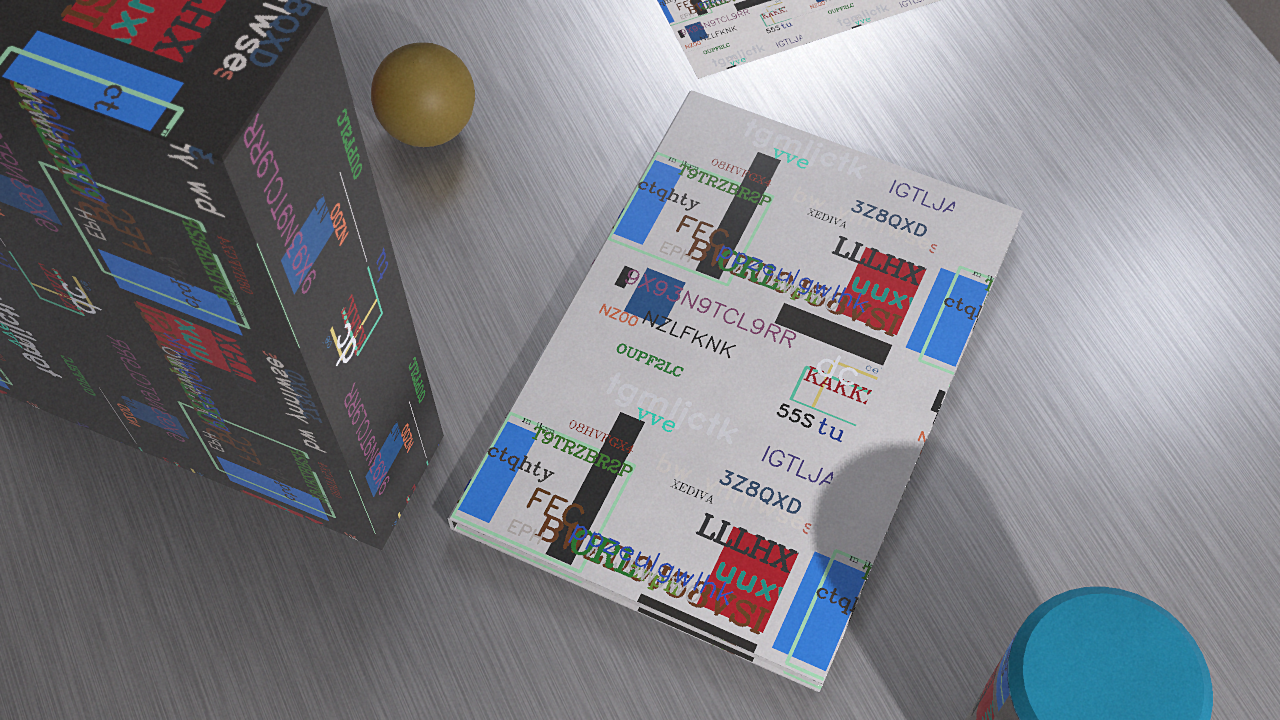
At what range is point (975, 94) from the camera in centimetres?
78.7

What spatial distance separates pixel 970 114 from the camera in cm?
78.1

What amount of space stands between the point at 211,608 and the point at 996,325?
36.2 centimetres

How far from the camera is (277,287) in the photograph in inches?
19.30

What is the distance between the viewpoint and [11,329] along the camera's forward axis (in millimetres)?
630

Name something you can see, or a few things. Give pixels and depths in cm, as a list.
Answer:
- book (742,386): 69.8 cm

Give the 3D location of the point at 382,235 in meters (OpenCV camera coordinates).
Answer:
(-0.088, -0.043, 0.555)

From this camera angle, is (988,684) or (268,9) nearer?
(268,9)

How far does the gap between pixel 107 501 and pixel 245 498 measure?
5.9cm

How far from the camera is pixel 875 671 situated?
0.650m

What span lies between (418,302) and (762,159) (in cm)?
17.3

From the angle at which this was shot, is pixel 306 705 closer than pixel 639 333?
Yes

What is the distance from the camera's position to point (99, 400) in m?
0.662

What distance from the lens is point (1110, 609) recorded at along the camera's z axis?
533 mm

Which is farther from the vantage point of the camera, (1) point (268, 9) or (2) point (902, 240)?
(2) point (902, 240)

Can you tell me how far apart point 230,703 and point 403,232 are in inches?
9.06

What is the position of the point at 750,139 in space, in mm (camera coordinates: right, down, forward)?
(52, -104, 760)

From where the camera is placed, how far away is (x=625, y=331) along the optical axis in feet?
2.335
